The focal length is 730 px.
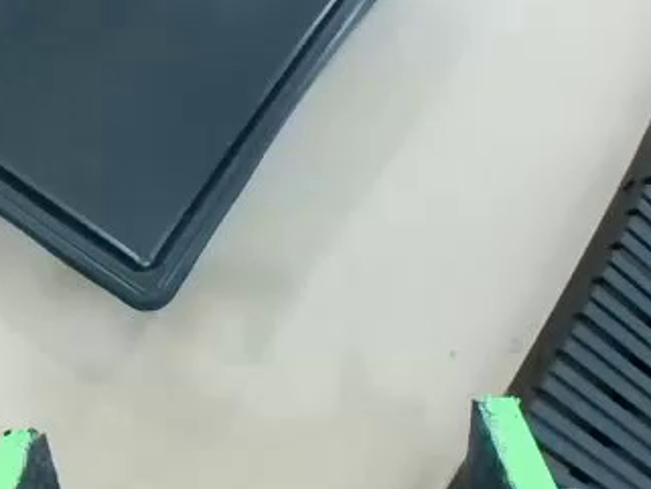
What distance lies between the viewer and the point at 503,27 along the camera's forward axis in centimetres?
29.0

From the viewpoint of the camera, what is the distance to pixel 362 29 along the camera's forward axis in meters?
0.275

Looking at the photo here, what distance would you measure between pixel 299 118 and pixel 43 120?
9.2 cm

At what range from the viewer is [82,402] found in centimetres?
23.6

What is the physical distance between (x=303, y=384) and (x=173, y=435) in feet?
0.159

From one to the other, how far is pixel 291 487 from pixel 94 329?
0.288 ft

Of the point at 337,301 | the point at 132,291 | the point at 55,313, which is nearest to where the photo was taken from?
the point at 132,291

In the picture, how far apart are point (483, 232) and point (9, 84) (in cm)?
18.4

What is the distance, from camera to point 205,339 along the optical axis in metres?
0.249

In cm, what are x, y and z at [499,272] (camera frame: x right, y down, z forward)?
(6.7, 1.1, 27.6)

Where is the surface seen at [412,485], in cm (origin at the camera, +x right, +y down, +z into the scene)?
(3.2, 8.8, 25.9)

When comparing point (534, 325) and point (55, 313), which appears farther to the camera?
point (534, 325)

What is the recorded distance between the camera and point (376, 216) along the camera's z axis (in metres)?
0.267

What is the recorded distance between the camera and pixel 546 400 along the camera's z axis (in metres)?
0.254

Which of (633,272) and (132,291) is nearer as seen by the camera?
(132,291)

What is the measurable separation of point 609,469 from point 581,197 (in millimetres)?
109

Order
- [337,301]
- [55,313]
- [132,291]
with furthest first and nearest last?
[337,301], [55,313], [132,291]

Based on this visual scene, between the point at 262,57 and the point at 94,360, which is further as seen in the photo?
the point at 262,57

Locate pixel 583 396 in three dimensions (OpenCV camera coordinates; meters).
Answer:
(0.095, 0.056, 0.258)

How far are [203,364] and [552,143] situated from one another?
0.162 meters

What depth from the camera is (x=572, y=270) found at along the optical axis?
284mm

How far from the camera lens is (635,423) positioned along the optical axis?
0.262m

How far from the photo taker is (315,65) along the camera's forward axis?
9.40 inches
